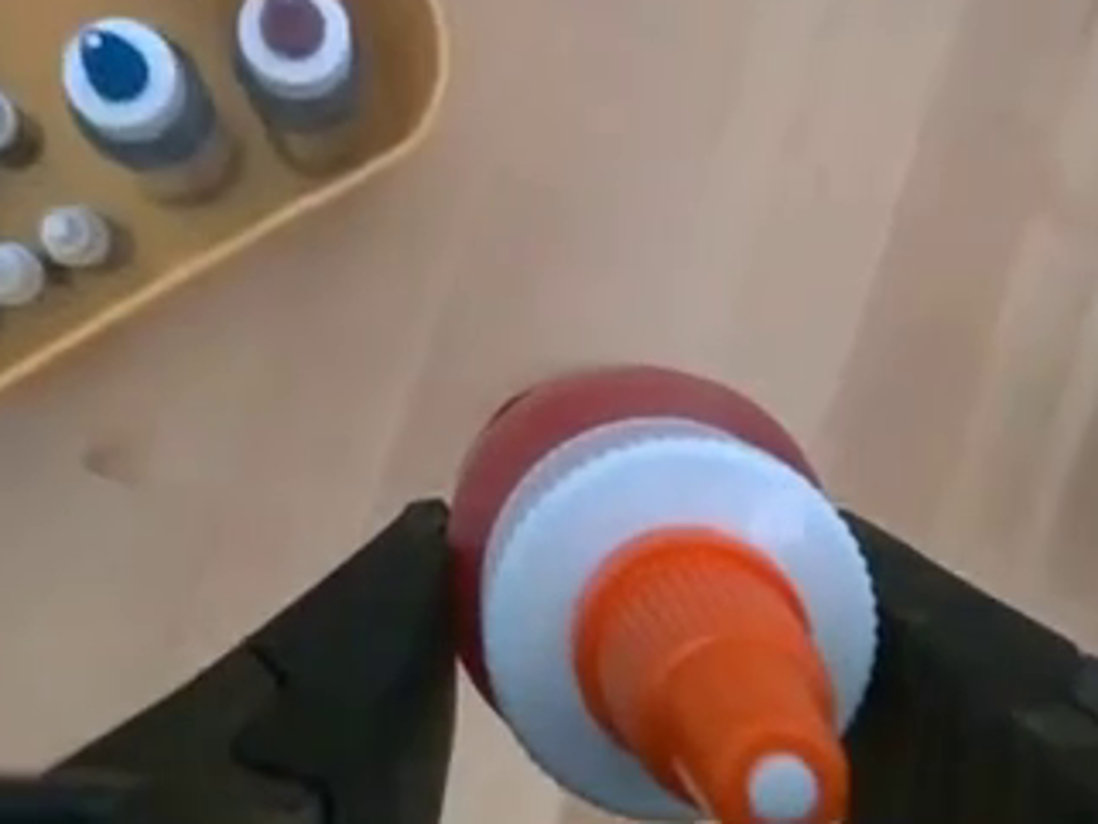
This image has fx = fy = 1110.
depth reading for the orange-tipped bottle @ (672, 617) = 70 millimeters
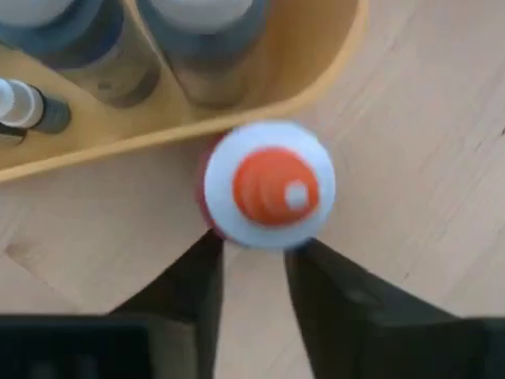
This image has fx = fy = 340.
depth reading for the orange-tipped bottle @ (265, 193) = 58 millimeters
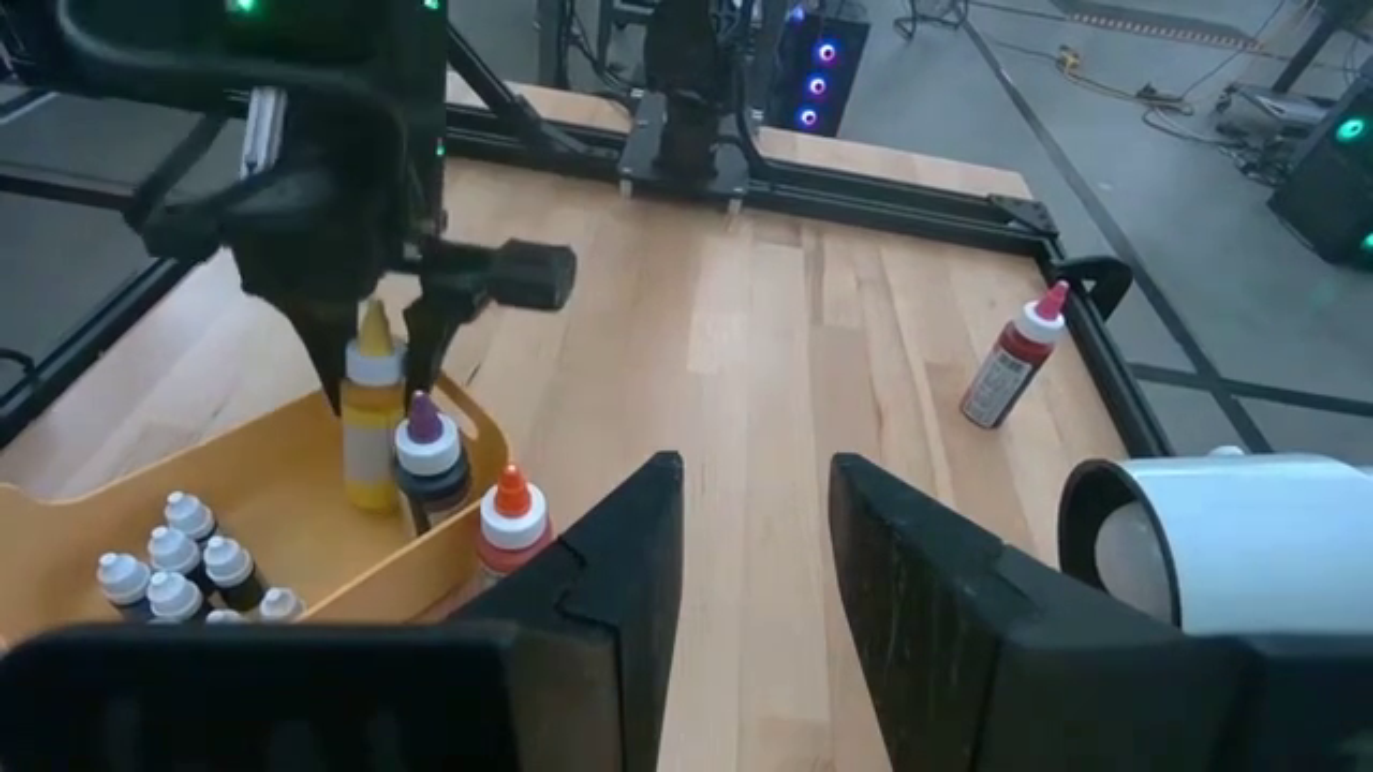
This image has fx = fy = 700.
depth reading for the bottle @ (1022, 350) = 472 millimeters
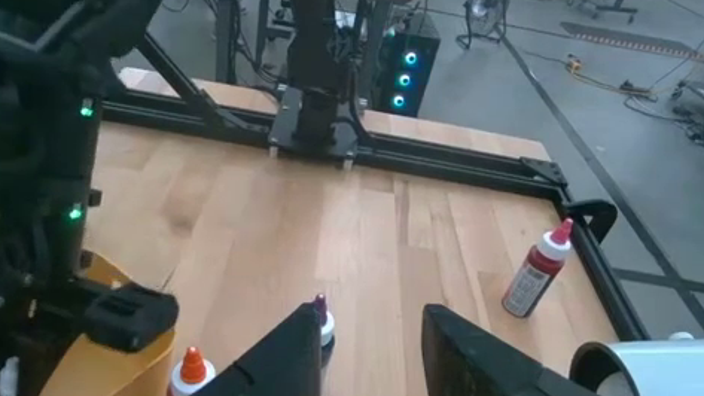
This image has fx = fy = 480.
depth reading for the bottle @ (549, 252) = 473 millimeters
